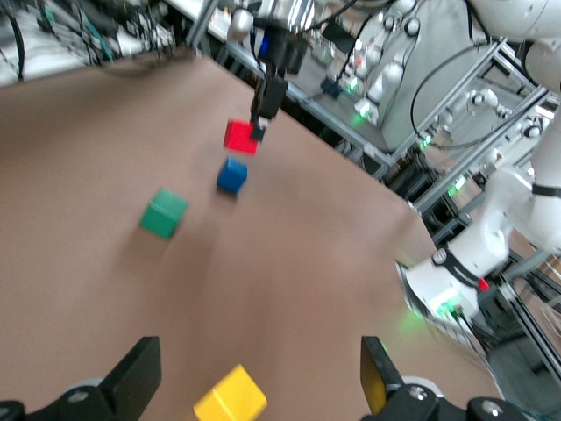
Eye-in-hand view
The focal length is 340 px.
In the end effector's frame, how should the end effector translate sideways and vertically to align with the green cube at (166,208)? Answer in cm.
To center the green cube at (166,208) on the tool axis, the gripper moves 17 centimetres to the left and 4 centimetres up.

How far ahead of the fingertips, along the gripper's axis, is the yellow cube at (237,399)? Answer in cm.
Still 20 centimetres.

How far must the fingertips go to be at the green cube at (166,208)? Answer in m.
My estimate: 0.40 metres.

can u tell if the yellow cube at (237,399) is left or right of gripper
Left, as far as I can tell.

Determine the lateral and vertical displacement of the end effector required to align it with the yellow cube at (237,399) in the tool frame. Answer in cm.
Shift 4 centimetres to the left and 16 centimetres down.

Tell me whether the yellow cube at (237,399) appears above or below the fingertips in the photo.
The yellow cube at (237,399) appears below the fingertips in the photo.

